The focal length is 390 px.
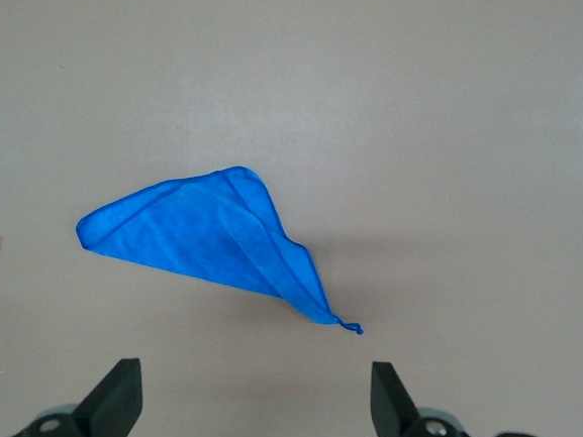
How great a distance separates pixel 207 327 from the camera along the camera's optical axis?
56.0cm

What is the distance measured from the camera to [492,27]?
0.53 meters

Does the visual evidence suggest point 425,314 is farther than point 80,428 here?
Yes

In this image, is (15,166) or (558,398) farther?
(558,398)

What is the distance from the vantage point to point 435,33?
527mm

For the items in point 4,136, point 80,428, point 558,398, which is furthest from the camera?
point 558,398

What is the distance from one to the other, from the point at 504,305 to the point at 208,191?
45.6cm

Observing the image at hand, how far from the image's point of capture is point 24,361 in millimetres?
555

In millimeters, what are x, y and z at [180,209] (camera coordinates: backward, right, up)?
(-531, -152, 12)

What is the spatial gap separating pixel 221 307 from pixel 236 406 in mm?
154

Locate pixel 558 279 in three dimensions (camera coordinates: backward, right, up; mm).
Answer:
(-569, 388, -89)

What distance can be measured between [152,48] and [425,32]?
1.197 ft

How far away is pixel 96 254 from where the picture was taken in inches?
21.40

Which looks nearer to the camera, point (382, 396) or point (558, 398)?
point (382, 396)

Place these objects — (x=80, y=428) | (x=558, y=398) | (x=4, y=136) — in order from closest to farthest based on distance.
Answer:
(x=80, y=428) < (x=4, y=136) < (x=558, y=398)

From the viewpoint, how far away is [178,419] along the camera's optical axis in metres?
0.57

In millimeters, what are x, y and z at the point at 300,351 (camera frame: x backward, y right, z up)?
(-568, 13, -195)

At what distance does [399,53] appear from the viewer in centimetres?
52.8

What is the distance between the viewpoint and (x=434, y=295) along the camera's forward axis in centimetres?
56.5

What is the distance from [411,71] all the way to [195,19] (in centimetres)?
29.5

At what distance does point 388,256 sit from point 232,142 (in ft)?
0.89

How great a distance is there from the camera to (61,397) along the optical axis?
562 millimetres

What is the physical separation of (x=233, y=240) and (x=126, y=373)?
40.6 cm
